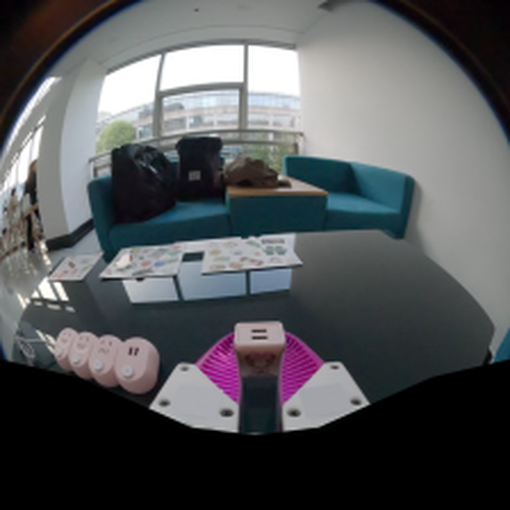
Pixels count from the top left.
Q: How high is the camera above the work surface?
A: The camera is at 8.6 inches.
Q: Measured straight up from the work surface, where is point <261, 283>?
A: It's 0.0 inches up.
